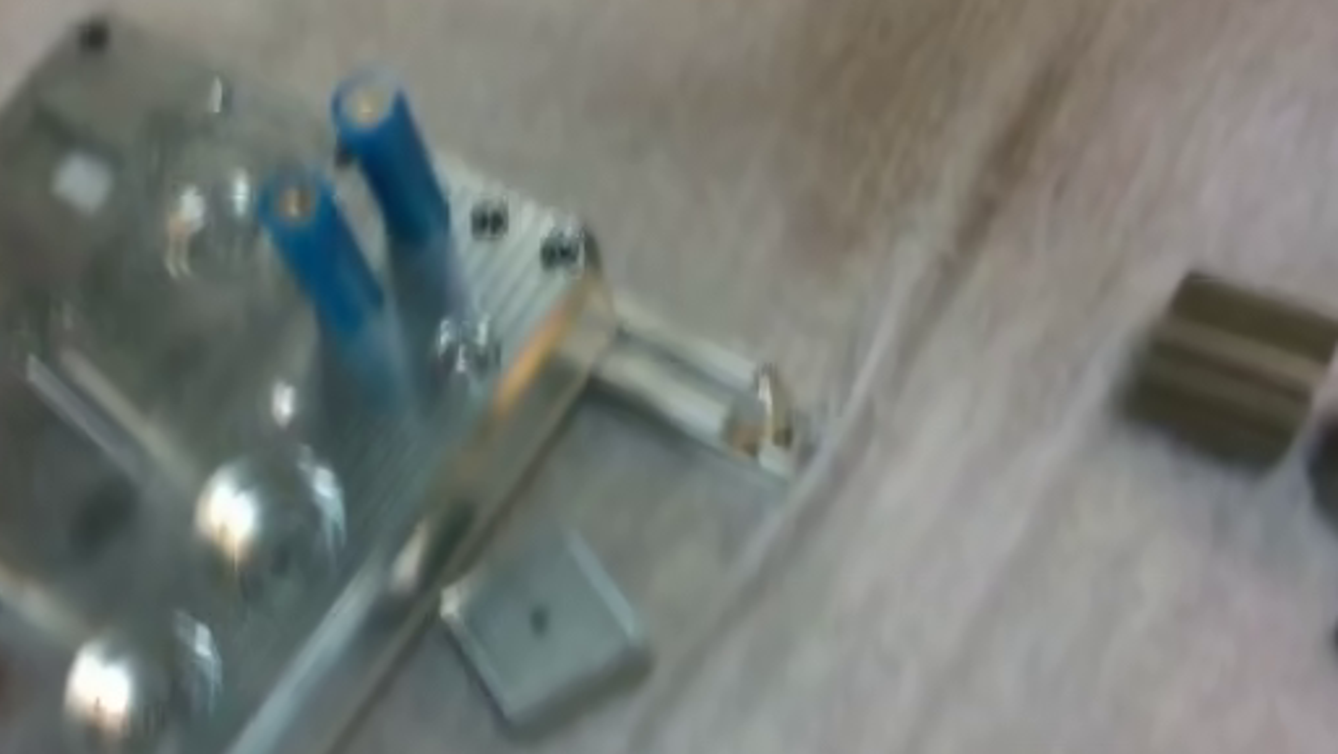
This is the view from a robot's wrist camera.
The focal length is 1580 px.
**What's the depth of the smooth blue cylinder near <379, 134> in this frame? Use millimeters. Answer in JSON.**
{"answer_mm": 378}

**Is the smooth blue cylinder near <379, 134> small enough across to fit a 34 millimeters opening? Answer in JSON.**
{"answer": true}

